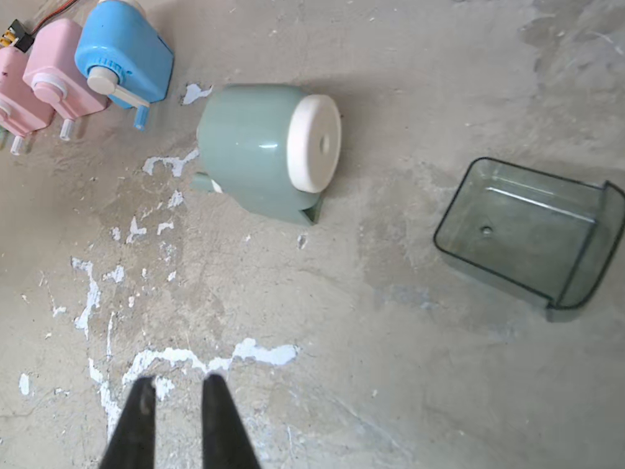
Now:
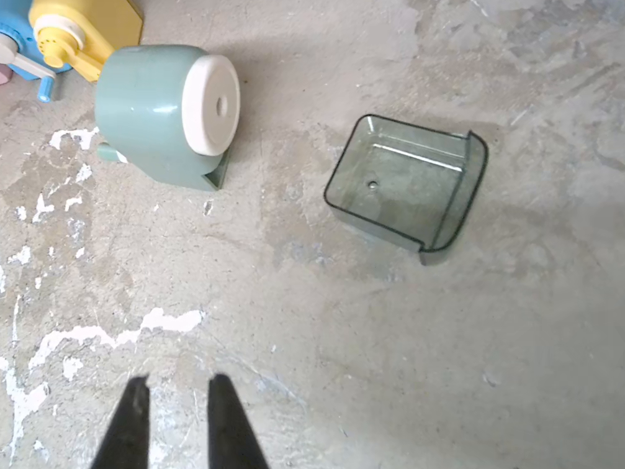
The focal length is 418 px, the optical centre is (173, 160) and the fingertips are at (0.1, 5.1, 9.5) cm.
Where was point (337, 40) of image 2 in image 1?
[443, 77]
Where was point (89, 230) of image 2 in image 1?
[181, 255]
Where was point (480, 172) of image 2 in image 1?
[621, 225]
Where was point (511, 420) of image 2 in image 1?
out of view
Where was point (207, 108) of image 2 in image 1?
[311, 148]
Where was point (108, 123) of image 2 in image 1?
[211, 157]
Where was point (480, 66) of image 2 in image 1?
[615, 108]
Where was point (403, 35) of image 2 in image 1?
[519, 72]
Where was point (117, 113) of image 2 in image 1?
[220, 148]
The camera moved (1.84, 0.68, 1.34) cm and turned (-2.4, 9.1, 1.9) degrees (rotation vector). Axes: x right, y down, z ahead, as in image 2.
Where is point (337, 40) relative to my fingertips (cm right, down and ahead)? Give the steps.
Match in image 1: (443, 77)
Lens distortion: small
With the camera's turn undone = (443, 77) rotated by (2.4, -9.1, -1.9) degrees = (356, 59)
Shift in x = 356 − 337 = 19 px
Pixels from centre = 356 − 173 = 183 px
Depth = (focal length × move right − pixels from centre × move ahead) ÷ shift = (418 × 1.84 − 183 × 1.34) ÷ 19 = (769.12 − 245.22) ÷ 19 = 523.9 ÷ 19 = 27.6 cm
Right of the camera ≈ 10.8 cm
Down from the camera ≈ -7.4 cm
Offset = (right, down, depth) − fingertips = (10.8, -7.4, 27.6) − (0.1, 5.1, 9.5) = (10.7, -12.5, 18.1) cm
Between the fingers? no
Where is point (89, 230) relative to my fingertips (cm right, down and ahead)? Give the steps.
Match in image 1: (181, 255)
Lens distortion: small
With the camera's turn undone = (181, 255) rotated by (2.4, -9.1, -1.9) degrees = (117, 238)
Shift in x = 117 − 89 = 28 px
Pixels from centre = 117 − 173 = -56 px
Depth = (focal length × move right − pixels from centre × move ahead) ÷ shift = (418 × 1.84 − (-56) × 1.34) ÷ 28 = (769.12 − (-75.04)) ÷ 28 = 844.16 ÷ 28 = 30.1 cm
Right of the camera ≈ -6.0 cm
Down from the camera ≈ 4.7 cm
Offset = (right, down, depth) − fingertips = (-6.0, 4.7, 30.1) − (0.1, 5.1, 9.5) = (-6.1, -0.4, 20.6) cm
Between the fingers? no
